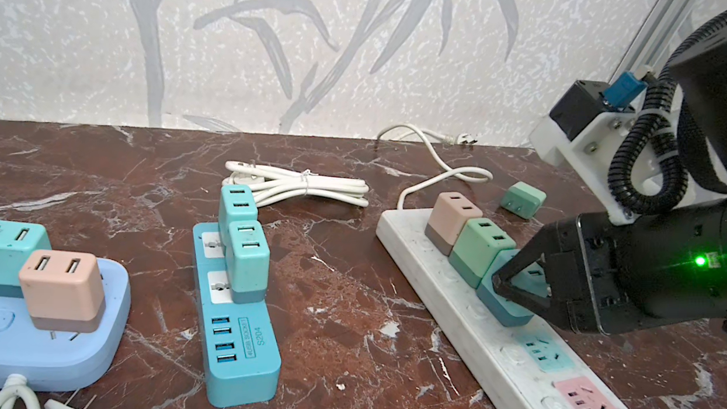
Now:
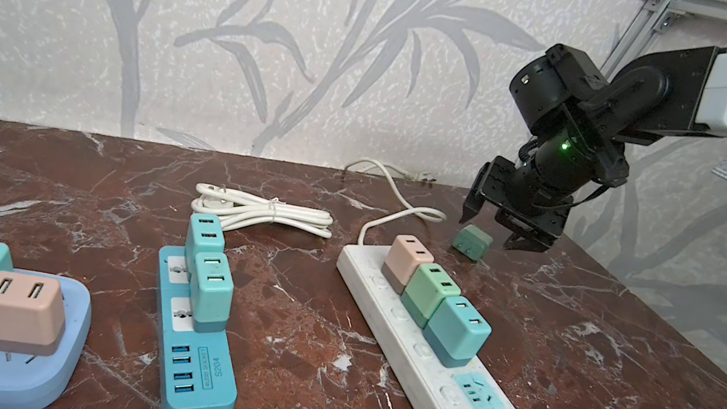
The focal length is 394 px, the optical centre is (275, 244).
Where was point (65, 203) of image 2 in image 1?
[99, 193]
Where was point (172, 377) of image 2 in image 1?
[214, 348]
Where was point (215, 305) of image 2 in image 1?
[252, 273]
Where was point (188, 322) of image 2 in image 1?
[226, 294]
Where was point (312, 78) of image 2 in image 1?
[336, 45]
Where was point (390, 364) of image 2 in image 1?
[442, 328]
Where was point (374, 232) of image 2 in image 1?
[413, 198]
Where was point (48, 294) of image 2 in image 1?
[85, 269]
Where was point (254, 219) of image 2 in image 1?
[287, 193]
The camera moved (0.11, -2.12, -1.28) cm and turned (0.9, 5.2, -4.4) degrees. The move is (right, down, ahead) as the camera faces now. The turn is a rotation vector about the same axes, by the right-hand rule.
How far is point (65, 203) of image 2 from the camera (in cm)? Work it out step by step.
Same point in image 1: (99, 193)
Lens distortion: small
With the camera's turn undone = (99, 193) rotated by (-0.9, -5.2, 4.4) degrees = (59, 182)
Shift in y = 182 − 203 = -21 px
Pixels from centre = 182 − 244 = -62 px
Depth = (focal length × move down − pixels from centre × move ahead) ÷ shift = (394 × (-2.12) − (-62) × (-1.28)) ÷ (-21) = (-835.28 − 79.36) ÷ (-21) = -914.64 ÷ (-21) = 43.6 cm
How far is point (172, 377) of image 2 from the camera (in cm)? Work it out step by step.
Same point in image 1: (214, 348)
Lens distortion: small, but non-square pixels can throw off triangulation
Estimated depth ≈ 27.8 cm
